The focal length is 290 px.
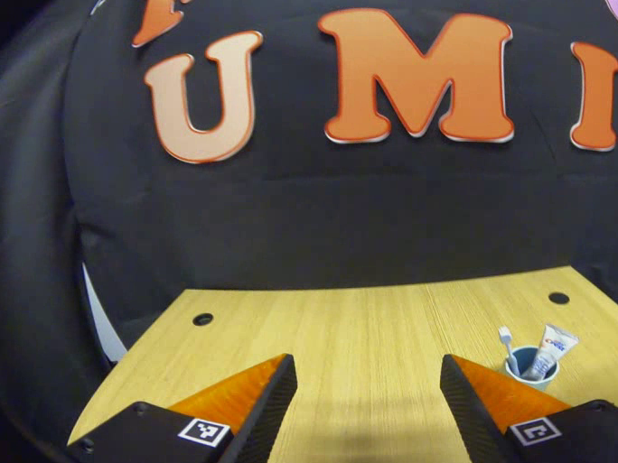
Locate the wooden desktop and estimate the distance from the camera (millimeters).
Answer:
(351,330), 446 millimeters

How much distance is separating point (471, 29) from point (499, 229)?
40.3 centimetres

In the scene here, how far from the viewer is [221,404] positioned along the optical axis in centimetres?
8.4

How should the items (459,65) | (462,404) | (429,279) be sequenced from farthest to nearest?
(429,279)
(459,65)
(462,404)

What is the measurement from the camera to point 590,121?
0.281 meters

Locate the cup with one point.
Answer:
(532, 366)

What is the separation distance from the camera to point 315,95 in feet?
1.288

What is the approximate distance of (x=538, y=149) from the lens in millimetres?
352

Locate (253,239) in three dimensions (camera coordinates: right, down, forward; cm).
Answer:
(-10.1, 1.6, 51.5)

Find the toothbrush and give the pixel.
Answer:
[504,337]

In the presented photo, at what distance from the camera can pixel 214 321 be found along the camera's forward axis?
1.669ft

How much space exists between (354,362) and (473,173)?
1.282ft

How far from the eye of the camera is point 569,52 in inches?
9.47

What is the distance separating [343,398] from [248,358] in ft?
0.548

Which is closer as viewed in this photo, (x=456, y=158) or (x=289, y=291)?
(x=456, y=158)

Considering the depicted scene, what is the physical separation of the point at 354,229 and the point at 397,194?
9.8 centimetres

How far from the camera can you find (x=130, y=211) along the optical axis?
0.533m

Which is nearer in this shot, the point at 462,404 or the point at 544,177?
the point at 462,404

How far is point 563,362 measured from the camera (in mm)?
258

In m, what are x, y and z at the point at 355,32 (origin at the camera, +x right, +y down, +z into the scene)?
(0.049, -0.333, 0.328)
